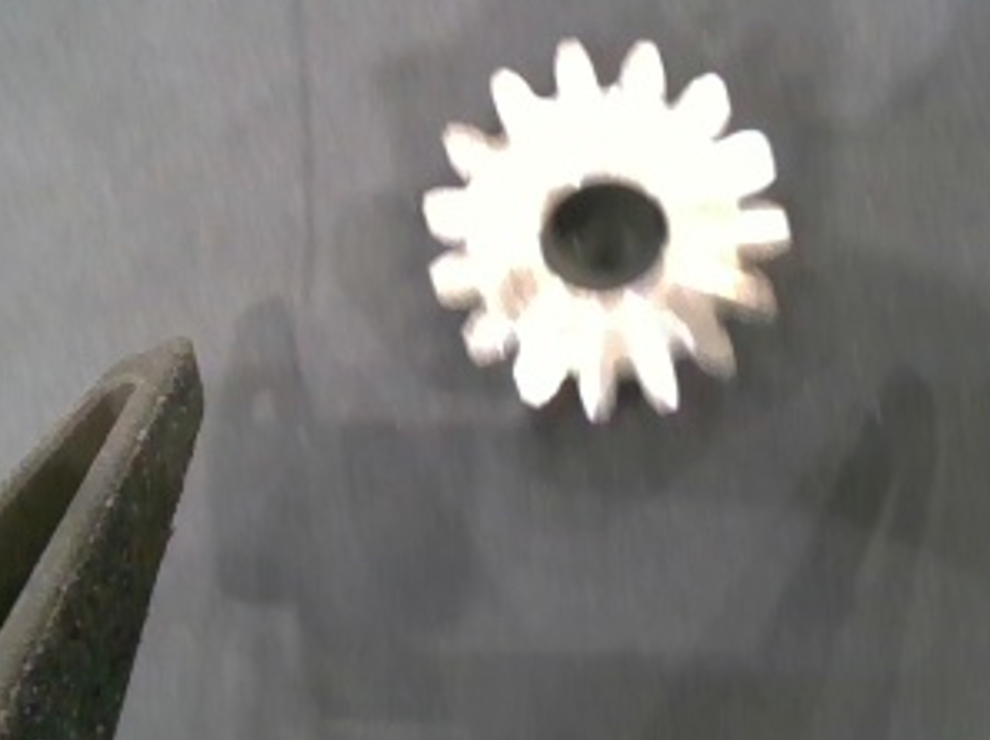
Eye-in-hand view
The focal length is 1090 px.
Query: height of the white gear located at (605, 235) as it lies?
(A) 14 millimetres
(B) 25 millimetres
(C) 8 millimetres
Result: B
